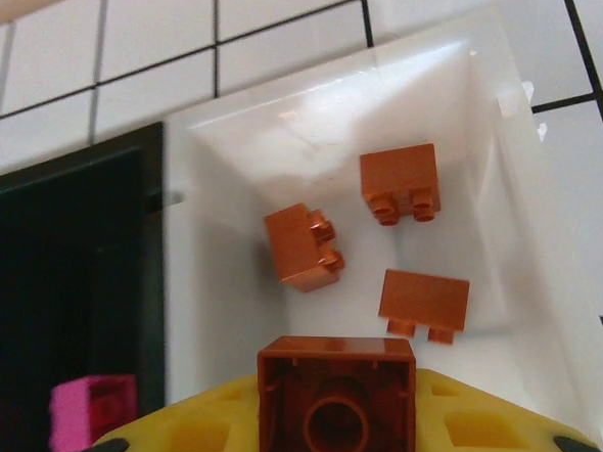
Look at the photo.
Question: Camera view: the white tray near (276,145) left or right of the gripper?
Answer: left

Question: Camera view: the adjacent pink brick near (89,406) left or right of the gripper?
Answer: left

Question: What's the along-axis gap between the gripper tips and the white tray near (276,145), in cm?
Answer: 9.6 cm

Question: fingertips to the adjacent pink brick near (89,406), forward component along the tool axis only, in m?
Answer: 0.065 m

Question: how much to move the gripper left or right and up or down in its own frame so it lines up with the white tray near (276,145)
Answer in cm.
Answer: left by 2.3 cm; up by 3.6 cm

